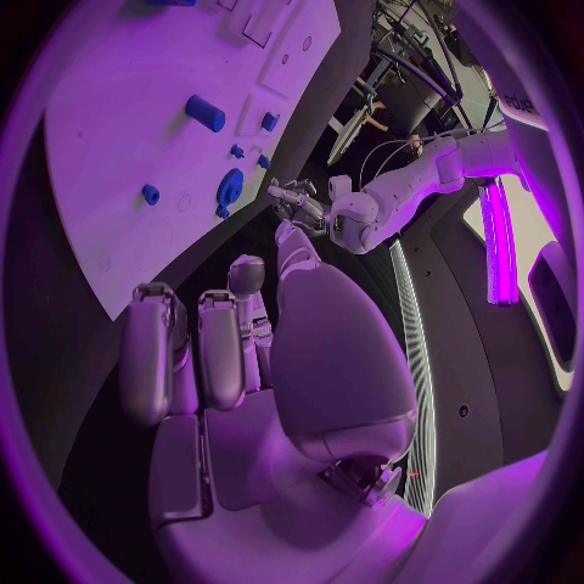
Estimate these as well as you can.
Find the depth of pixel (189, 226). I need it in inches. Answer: Somewhere near 9.1 inches.
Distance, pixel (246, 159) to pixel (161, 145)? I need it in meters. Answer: It's about 0.186 meters.
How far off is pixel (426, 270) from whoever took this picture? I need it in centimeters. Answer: 196.2 centimeters.
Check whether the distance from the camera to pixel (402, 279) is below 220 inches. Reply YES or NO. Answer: YES
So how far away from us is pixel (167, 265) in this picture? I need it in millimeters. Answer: Pixel (167, 265) sits about 230 millimeters away.
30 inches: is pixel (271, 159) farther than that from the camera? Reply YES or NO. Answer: NO
